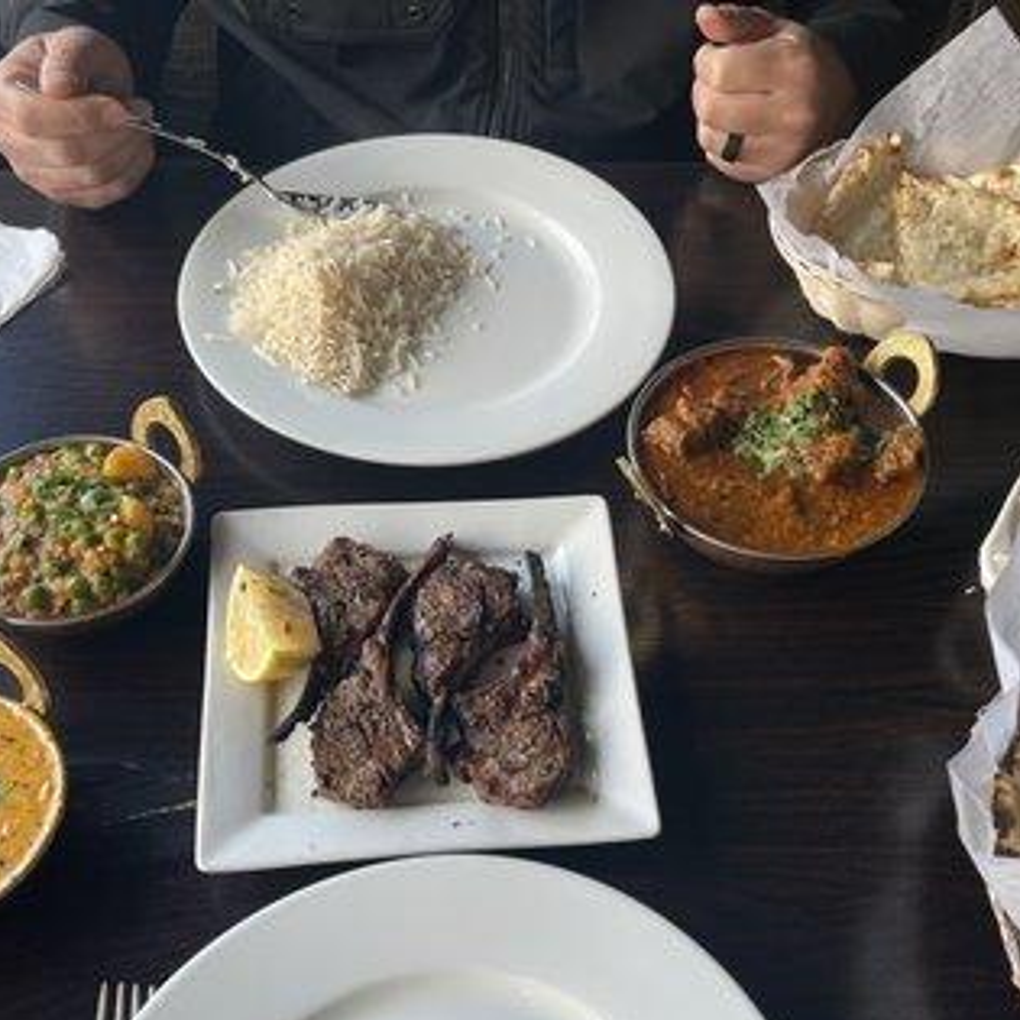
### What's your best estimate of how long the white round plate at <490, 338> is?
26 centimetres

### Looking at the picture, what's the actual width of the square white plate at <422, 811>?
19 centimetres

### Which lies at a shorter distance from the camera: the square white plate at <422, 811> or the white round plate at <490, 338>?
The square white plate

